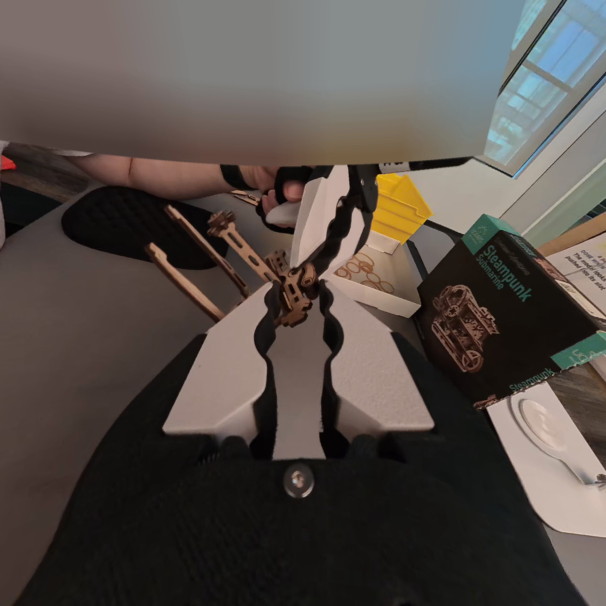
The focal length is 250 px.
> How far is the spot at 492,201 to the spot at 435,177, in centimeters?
76.5 centimeters.
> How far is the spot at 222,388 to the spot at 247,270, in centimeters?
29.8 centimeters.
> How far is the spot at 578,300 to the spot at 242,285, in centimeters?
28.4 centimeters.
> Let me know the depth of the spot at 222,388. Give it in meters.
0.073 meters.
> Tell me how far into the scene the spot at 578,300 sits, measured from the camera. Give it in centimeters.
22.1 centimeters.
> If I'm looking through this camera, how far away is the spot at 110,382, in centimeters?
21.2 centimeters.
